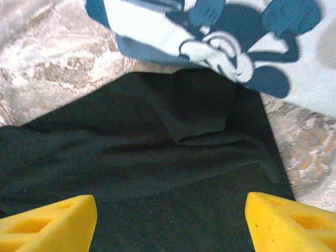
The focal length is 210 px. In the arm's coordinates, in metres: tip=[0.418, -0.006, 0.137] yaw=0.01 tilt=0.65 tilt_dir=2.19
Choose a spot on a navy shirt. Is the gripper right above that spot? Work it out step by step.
Navy shirt: pixel (220, 36)
Going straight down, the gripper lands at: (216, 170)
Error right in the picture ≈ 0.022 m
Error up in the picture ≈ 0.088 m
Picture right, in the arm's axes = (cos(yaw), sin(yaw)) = (cos(0.01), sin(0.01)) = (1.000, 0.010)
Picture up, in the arm's axes = (-sin(yaw), cos(yaw)) = (-0.010, 1.000)
Move = error right × picture right + error up × picture up = 0.022 × (1.000, 0.010) + 0.088 × (-0.010, 1.000) = (0.021, 0.088) m
Goal = tip + move = (0.418, -0.006) + (0.021, 0.088) = (0.439, 0.082) m
Length of the move = √(0.021² + 0.088²) = 0.090 m
Lined up (within 0.02 m)? 0.090 ≥ 0.02, so no
